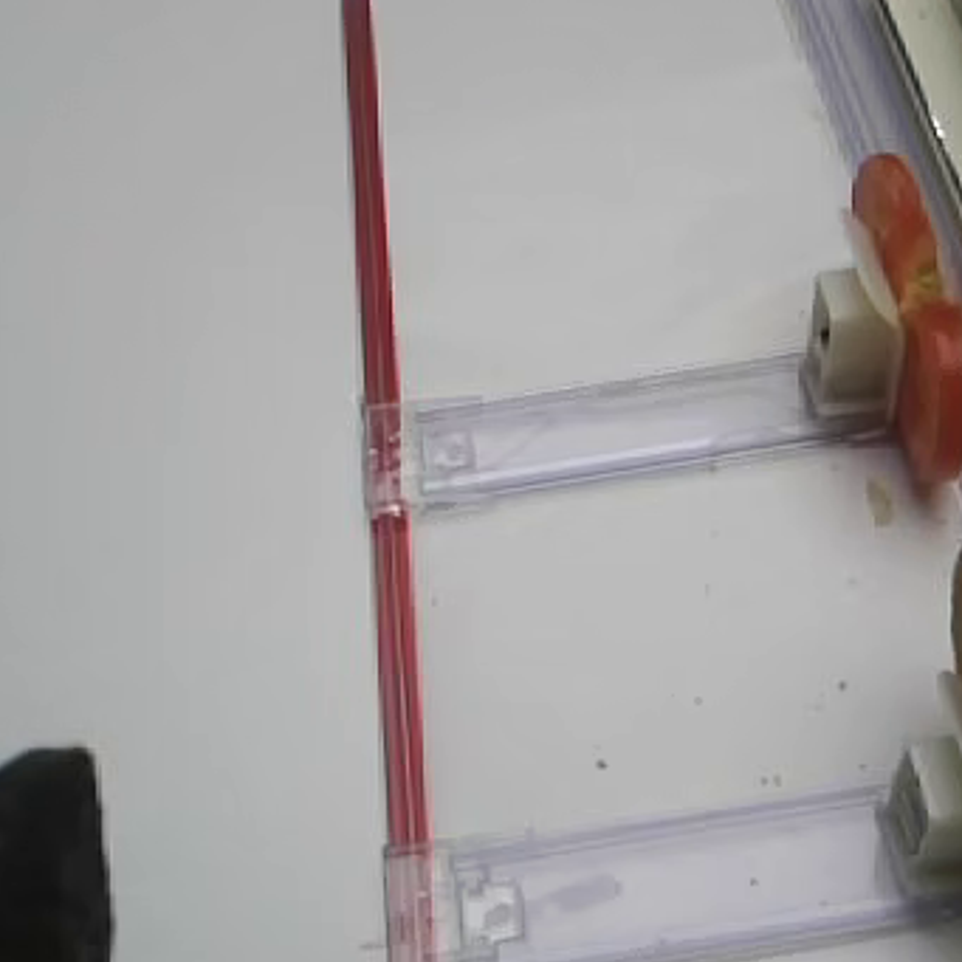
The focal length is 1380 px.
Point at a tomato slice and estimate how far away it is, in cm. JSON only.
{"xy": [938, 331], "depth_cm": 34.7}
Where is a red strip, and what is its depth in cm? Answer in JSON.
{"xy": [390, 534], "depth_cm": 39.5}
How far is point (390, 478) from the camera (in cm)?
40.7
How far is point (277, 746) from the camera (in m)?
0.361
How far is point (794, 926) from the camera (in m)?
0.324
